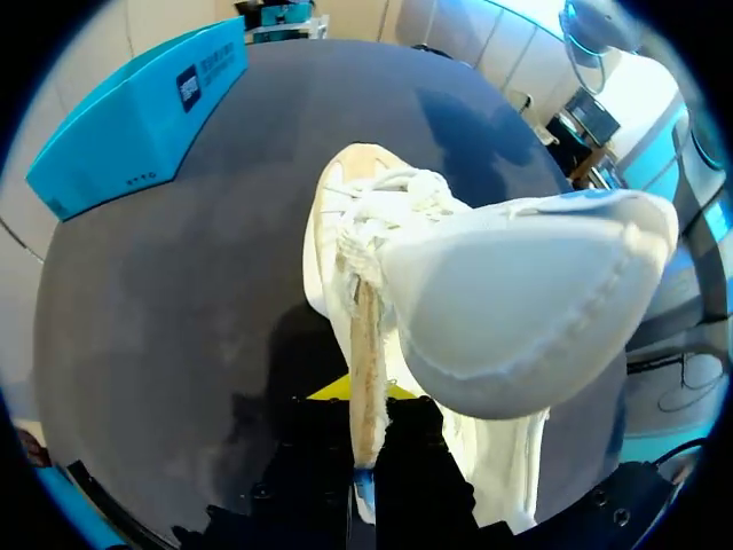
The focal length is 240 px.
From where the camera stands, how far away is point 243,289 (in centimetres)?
16.6

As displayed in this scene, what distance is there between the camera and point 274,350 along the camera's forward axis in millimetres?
155

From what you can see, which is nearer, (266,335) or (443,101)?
(266,335)

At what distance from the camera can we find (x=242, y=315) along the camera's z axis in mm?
159

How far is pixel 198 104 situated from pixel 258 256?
0.829ft

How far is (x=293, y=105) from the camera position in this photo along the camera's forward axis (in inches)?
10.27

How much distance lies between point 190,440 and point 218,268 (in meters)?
0.140

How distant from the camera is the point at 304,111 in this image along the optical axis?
0.843 ft

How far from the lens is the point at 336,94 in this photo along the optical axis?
0.285 metres

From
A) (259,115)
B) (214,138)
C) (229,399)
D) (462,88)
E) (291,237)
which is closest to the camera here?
(229,399)

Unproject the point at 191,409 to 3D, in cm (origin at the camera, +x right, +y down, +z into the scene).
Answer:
(-12.7, 9.4, 12.6)

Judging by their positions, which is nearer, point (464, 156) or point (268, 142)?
point (268, 142)

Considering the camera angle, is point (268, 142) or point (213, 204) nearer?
point (213, 204)

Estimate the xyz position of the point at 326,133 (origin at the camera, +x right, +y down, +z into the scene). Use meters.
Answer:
(-0.043, -0.172, 0.243)

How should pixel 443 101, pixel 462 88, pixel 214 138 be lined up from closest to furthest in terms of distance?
1. pixel 214 138
2. pixel 443 101
3. pixel 462 88

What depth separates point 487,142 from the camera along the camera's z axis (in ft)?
0.976

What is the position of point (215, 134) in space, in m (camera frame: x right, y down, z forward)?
(-0.189, -0.187, 0.224)

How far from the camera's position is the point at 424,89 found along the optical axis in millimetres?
339

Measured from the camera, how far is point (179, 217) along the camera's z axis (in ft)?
0.584

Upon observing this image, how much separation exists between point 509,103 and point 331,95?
1.596 feet

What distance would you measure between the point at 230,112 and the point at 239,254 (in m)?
0.248

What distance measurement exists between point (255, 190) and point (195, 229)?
0.068m

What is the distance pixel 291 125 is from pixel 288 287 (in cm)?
20.8
